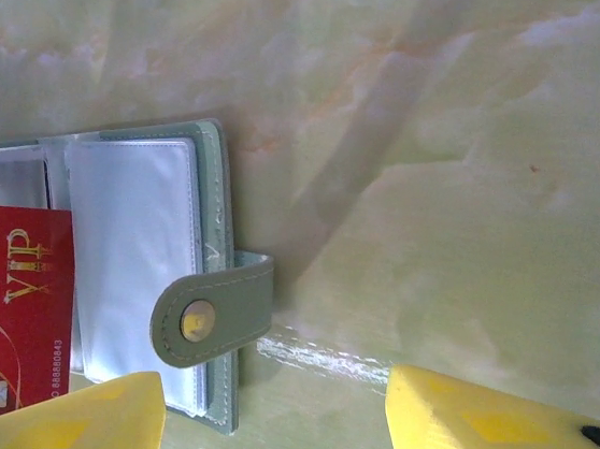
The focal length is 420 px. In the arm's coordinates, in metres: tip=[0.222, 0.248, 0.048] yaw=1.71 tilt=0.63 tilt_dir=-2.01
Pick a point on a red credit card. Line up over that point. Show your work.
Red credit card: at (0, 257)
Where the gripper would land: (338, 336)
Error right in the image ≈ -0.125 m
Error up in the image ≈ 0.020 m
Image right, in the arm's axes = (cos(yaw), sin(yaw)) = (cos(1.71), sin(1.71)) = (-0.139, 0.990)
Image up, in the arm's axes = (-sin(yaw), cos(yaw)) = (-0.990, -0.139)
Move = error right · image right + error up · image up = -0.125 · (-0.139, 0.990) + 0.020 · (-0.990, -0.139) = (-0.002, -0.127) m
Goal = tip + move = (0.222, 0.248) + (-0.002, -0.127) = (0.220, 0.121) m
Distance to move = √((-0.002)² + (-0.127)²) = 0.127 m
Already lined up (within 0.02 m)? 0.127 ≥ 0.02, so no
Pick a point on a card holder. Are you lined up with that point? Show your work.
Card holder: at (232, 280)
Where the gripper would land: (338, 336)
Error right in the image ≈ -0.018 m
Error up in the image ≈ 0.020 m
Image right, in the arm's axes = (cos(yaw), sin(yaw)) = (cos(1.71), sin(1.71)) = (-0.139, 0.990)
Image up, in the arm's axes = (-sin(yaw), cos(yaw)) = (-0.990, -0.139)
Move = error right · image right + error up · image up = -0.018 · (-0.139, 0.990) + 0.020 · (-0.990, -0.139) = (-0.017, -0.021) m
Goal = tip + move = (0.222, 0.248) + (-0.017, -0.021) = (0.205, 0.227) m
Distance to move = √((-0.017)² + (-0.021)²) = 0.027 m
Lined up (within 0.02 m)? 0.027 ≥ 0.02, so no
